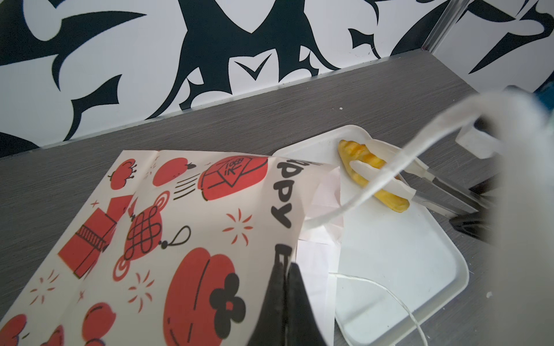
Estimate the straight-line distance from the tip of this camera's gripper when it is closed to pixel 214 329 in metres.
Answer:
0.047

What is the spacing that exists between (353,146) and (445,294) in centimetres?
24.3

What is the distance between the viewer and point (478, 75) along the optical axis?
55.8cm

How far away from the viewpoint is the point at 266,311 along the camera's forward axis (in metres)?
0.067

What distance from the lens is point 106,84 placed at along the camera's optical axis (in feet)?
1.126

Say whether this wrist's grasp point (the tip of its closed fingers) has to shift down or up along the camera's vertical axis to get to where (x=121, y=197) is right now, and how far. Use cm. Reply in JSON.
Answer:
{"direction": "up", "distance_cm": 1.9}

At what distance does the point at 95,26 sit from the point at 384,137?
1.741 ft

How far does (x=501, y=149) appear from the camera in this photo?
159mm

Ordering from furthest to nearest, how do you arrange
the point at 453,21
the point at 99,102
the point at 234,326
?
the point at 453,21, the point at 99,102, the point at 234,326

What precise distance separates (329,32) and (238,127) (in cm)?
30.1

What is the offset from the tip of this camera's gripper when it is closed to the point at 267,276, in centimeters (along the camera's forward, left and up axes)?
(0.8, 0.8, -0.4)

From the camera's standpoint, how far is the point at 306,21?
41.2 centimetres

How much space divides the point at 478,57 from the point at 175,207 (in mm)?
816

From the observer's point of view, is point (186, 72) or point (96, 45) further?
point (186, 72)

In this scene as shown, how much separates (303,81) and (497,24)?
0.515 meters

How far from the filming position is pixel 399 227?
323 mm

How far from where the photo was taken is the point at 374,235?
1.029 feet

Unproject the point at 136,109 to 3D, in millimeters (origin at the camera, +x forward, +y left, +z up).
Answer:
(397, 305, 108)

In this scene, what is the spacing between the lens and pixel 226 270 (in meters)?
0.113

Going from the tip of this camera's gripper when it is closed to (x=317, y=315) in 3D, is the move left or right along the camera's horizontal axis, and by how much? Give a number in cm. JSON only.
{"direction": "right", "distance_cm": 2.0}

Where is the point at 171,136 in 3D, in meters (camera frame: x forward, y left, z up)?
(0.380, 0.222, 0.053)

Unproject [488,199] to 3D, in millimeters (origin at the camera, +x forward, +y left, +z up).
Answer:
(222, -236, -37)

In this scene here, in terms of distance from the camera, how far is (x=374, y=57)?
0.579 metres

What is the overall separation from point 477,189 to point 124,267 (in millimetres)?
366

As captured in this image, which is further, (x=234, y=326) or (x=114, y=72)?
(x=114, y=72)

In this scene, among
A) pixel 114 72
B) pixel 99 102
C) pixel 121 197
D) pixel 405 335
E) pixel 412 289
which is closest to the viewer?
pixel 121 197

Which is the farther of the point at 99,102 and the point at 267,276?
the point at 99,102
